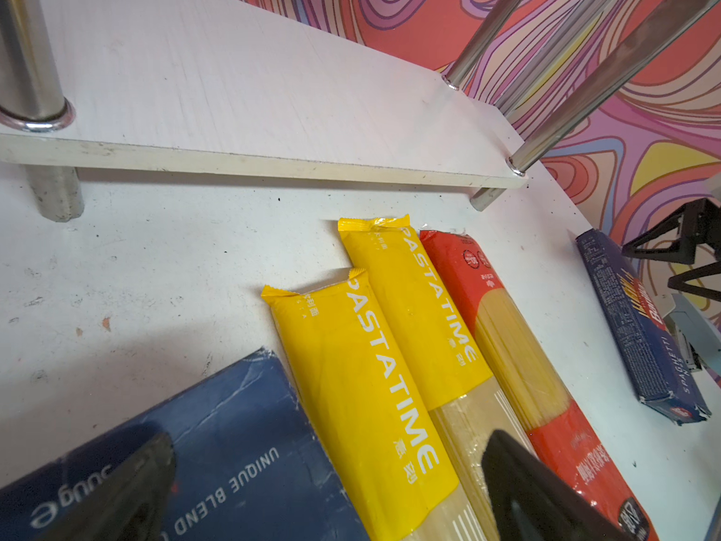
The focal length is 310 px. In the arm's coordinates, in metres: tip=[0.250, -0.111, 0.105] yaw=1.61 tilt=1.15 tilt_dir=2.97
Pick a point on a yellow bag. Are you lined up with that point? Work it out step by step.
Yellow bag: pixel (363, 404)
Going straight down, the gripper lands at: (293, 466)
Error right in the picture ~ 0.060 m
Error up in the picture ~ 0.038 m
Picture right, in the arm's axes = (cos(yaw), sin(yaw)) = (cos(1.61), sin(1.61)) = (-0.039, 0.999)
Picture up, in the arm's axes = (-sin(yaw), cos(yaw)) = (-0.999, -0.039)
Move = error right * picture right + error up * picture up = 0.060 * (-0.039, 0.999) + 0.038 * (-0.999, -0.039) = (-0.040, 0.058) m
Goal = tip + move = (0.250, -0.111) + (-0.040, 0.058) = (0.210, -0.053) m
Distance to move = sqrt((-0.040)**2 + 0.058**2) = 0.070 m
Lined up (within 0.02 m)? 0.070 >= 0.02, so no
